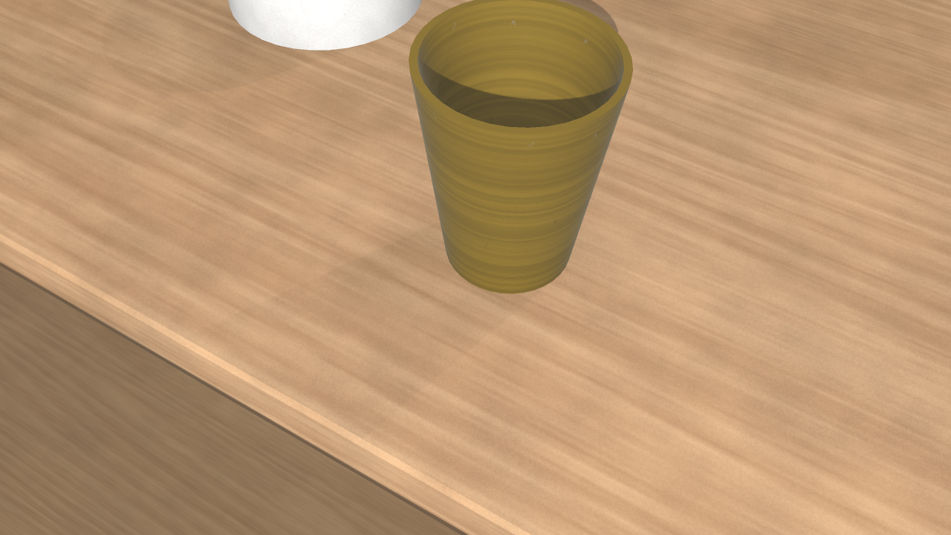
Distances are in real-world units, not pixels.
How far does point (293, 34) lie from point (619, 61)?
209 millimetres

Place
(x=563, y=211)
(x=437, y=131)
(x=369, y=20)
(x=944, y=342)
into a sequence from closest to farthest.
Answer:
(x=437, y=131), (x=563, y=211), (x=944, y=342), (x=369, y=20)

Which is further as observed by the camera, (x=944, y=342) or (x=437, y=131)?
(x=944, y=342)

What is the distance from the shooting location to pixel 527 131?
270 millimetres

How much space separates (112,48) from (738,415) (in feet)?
1.160

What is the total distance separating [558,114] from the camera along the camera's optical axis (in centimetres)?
34.2

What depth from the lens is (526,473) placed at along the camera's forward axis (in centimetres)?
29.9

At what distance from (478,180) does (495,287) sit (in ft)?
0.214

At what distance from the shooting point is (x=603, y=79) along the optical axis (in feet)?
1.024

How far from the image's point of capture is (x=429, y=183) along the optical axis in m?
0.389

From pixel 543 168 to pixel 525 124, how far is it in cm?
7.2

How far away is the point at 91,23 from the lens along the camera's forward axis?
0.461 meters

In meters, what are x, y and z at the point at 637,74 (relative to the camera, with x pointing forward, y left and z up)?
(0.441, -0.082, 0.098)

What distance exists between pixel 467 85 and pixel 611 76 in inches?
2.27

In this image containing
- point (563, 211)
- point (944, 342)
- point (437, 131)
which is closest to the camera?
point (437, 131)

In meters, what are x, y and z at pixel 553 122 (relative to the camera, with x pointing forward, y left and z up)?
(0.345, -0.031, 0.058)

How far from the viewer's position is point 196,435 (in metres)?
0.980

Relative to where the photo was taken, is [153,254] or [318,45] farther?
[318,45]

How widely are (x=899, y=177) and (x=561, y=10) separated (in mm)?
189

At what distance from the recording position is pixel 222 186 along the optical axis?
385mm

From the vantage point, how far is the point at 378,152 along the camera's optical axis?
0.401 meters

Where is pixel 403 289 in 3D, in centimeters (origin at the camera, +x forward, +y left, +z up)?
(35.0, 2.9, -0.9)
